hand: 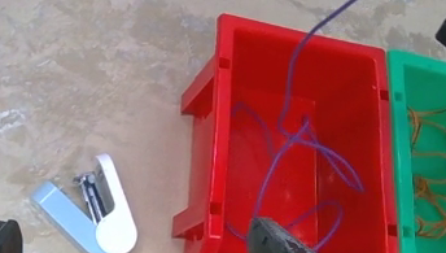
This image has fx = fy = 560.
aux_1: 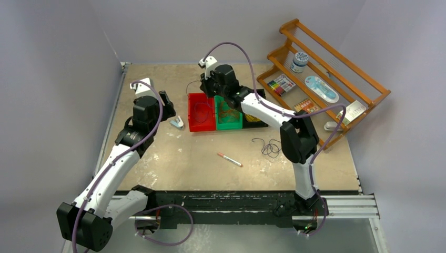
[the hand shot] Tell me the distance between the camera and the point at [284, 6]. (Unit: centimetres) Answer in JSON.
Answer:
{"value_cm": 47.2}
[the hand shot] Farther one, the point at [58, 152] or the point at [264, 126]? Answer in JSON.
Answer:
{"value": "point at [264, 126]"}
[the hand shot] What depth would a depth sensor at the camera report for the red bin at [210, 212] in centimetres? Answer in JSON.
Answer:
{"value_cm": 30.8}
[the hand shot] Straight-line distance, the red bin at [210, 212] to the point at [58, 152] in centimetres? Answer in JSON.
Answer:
{"value_cm": 12.1}
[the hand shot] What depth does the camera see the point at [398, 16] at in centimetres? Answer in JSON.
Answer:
{"value_cm": 51.5}
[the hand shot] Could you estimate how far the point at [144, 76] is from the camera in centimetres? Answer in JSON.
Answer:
{"value_cm": 40.5}
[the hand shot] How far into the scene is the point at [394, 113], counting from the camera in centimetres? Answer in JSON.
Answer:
{"value_cm": 37.4}
